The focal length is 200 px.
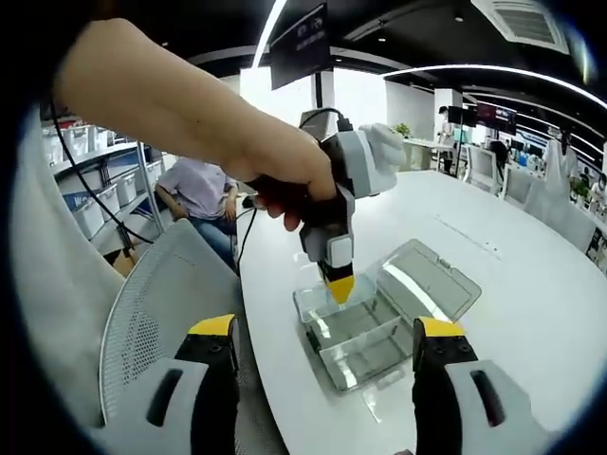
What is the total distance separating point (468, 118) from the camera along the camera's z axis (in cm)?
230.3

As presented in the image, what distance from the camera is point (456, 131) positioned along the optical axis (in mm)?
2739

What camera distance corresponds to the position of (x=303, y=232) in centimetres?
20.2

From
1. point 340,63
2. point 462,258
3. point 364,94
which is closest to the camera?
point 462,258

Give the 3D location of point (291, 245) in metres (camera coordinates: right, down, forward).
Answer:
(-0.068, 0.035, 0.472)

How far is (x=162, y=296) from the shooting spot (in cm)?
19.6

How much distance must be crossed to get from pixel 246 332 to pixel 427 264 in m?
0.318

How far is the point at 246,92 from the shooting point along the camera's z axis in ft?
9.867

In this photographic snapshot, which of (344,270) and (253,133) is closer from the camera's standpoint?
(253,133)

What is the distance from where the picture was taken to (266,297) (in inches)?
13.12

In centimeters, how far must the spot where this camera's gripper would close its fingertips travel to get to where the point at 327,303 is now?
19.4

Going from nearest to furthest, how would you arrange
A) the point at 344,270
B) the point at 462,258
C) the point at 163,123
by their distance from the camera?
the point at 163,123, the point at 344,270, the point at 462,258

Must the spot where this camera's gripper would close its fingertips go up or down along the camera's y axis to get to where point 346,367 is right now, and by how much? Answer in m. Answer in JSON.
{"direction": "down", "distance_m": 0.123}

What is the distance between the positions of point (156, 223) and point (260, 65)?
3369mm

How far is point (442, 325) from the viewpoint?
0.082m

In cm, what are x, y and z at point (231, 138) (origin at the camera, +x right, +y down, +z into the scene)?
(-6.6, -6.9, 12.8)

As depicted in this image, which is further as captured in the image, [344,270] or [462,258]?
[462,258]

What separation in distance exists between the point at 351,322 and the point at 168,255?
297 mm

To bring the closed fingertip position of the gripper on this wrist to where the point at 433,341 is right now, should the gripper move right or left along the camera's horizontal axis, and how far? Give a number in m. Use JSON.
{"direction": "right", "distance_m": 0.042}

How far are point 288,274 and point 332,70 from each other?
15.167 ft

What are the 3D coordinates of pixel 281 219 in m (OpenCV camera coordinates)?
(-0.117, -0.033, 0.593)

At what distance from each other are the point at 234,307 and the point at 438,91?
20.127 ft

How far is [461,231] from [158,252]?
0.704 metres

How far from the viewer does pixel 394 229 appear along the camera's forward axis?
512 millimetres

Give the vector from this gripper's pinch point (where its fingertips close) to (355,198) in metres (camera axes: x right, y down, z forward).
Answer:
(0.020, -0.084, 0.048)

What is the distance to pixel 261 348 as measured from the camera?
0.799ft

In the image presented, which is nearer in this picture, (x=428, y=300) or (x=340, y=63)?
(x=428, y=300)
